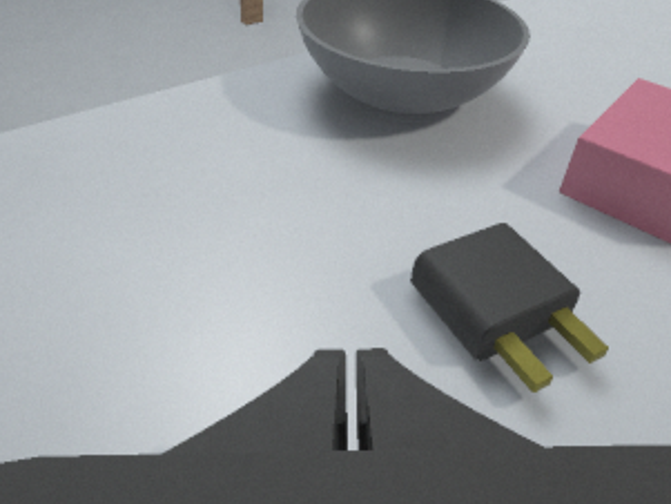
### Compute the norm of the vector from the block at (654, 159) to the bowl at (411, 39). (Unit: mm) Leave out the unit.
156

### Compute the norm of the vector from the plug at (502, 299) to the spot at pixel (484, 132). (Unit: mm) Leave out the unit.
123

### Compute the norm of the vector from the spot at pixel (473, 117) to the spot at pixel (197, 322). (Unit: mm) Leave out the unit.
172

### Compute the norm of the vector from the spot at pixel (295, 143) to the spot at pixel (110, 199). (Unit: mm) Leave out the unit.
81

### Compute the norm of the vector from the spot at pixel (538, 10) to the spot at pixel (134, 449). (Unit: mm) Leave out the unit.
373

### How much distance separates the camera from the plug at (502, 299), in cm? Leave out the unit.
17.5

